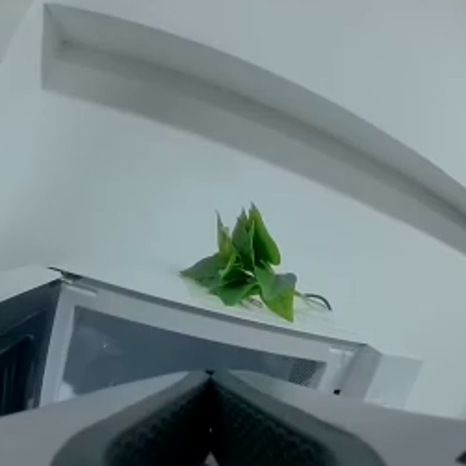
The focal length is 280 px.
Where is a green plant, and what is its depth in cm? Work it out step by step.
Pixel: (236, 271)
Opposite edges: (218, 240), (296, 291)
Span in pixels = √((296 - 218)² + (291 - 240)²) = 93 px
True span ≈ 11.4 cm
Distance from the camera = focal length · true span / span in pixels = 280 · 11.4 / 93 = 34.3 cm
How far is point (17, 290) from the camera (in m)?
0.157
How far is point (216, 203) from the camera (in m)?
0.698
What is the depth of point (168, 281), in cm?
33.3
